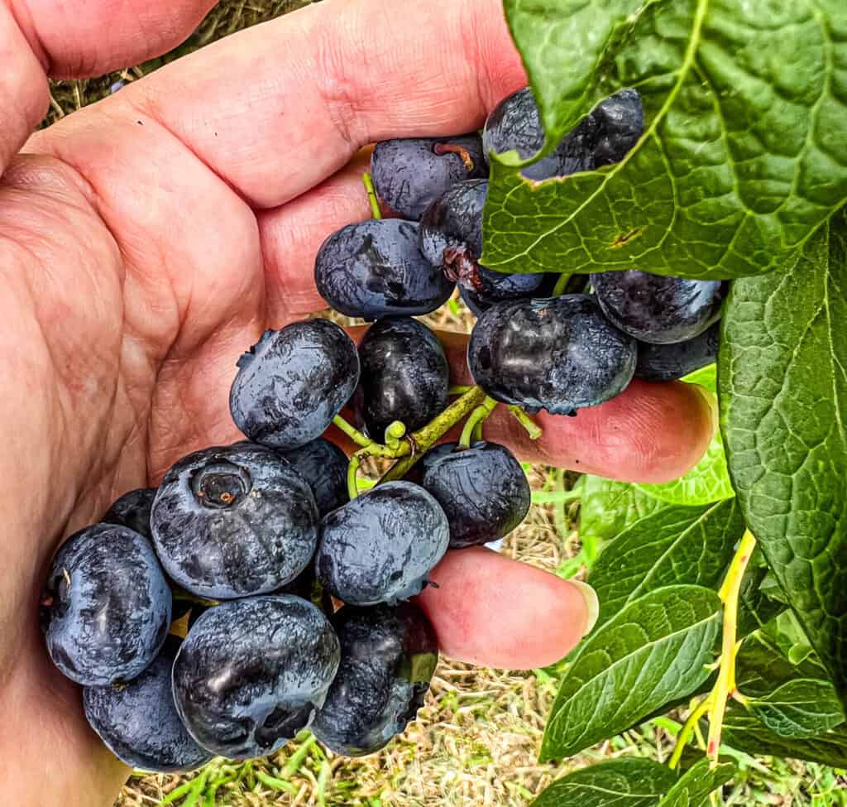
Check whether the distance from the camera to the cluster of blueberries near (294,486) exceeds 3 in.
Yes
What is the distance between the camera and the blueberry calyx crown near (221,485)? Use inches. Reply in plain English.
The blueberry calyx crown near (221,485) is at a depth of 7.1 in.
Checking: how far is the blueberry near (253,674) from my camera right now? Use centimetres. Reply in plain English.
The blueberry near (253,674) has a depth from the camera of 17.3 cm.
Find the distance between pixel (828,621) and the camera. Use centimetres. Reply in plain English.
Pixel (828,621) has a depth from the camera of 15.1 cm.
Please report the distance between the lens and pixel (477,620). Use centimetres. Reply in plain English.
Pixel (477,620) is at a depth of 21.8 cm.
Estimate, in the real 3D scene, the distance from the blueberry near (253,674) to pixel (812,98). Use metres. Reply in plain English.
Going straight from the blueberry near (253,674) to pixel (812,98) covers 0.104 m.
